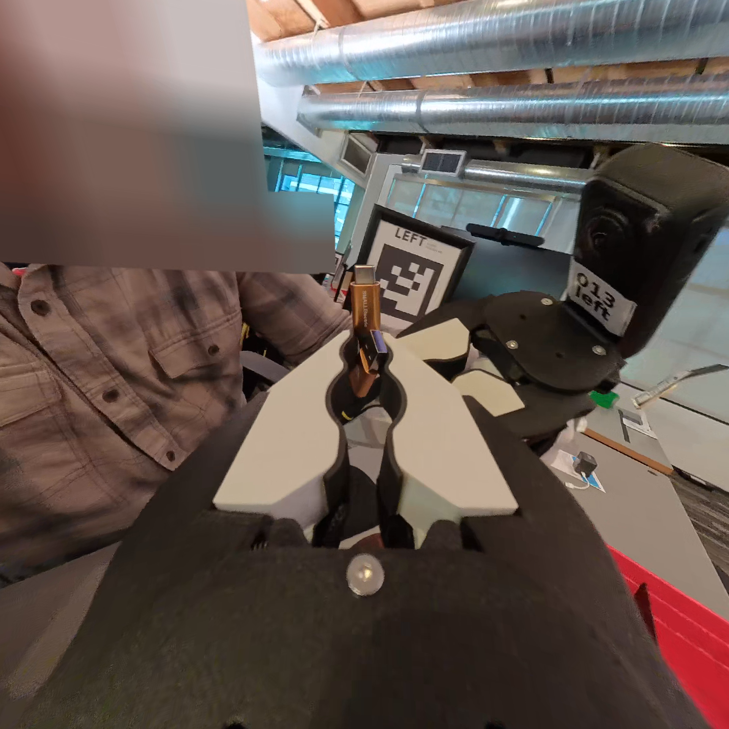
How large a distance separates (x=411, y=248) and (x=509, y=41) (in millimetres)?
2654

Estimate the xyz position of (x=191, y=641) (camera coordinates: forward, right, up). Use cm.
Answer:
(4.2, -2.4, -3.8)

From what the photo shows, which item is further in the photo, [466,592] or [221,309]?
[221,309]

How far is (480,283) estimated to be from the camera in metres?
3.620

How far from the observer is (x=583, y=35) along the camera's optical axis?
192.8 cm

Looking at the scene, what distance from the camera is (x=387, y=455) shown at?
0.075 meters

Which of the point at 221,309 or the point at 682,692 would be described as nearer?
the point at 682,692

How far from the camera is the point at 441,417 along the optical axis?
8.6 cm

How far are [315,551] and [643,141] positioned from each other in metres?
3.801

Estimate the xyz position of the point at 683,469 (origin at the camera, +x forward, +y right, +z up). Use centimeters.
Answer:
(371.7, 387.4, -127.6)

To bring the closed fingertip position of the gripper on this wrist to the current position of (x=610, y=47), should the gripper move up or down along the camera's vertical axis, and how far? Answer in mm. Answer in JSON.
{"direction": "up", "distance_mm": 1984}

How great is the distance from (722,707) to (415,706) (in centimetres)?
66.8

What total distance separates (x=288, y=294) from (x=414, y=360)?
1.080ft

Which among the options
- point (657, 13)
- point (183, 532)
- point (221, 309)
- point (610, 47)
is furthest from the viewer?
point (610, 47)

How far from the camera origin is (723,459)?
3.528 meters

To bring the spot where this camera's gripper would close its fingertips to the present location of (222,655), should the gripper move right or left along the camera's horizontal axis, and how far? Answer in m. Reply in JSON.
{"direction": "left", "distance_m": 0.019}

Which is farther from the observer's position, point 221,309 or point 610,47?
point 610,47

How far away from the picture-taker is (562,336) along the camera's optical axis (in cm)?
16.6

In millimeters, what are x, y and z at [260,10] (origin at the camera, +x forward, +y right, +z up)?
(3566, -1215, 4132)

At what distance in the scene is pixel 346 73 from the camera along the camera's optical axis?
320.3cm

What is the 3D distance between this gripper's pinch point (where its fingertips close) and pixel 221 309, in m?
0.274

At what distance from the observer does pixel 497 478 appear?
0.070m

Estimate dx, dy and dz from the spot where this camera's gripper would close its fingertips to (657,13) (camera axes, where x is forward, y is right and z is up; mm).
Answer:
(1544, 1624, 1930)

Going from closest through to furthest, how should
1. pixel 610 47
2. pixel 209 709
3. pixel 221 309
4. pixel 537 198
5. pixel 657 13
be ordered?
pixel 209 709 → pixel 221 309 → pixel 657 13 → pixel 610 47 → pixel 537 198

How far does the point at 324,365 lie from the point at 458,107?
4.043 meters

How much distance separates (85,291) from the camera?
10.41 inches

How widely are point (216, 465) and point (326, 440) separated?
0.086ft
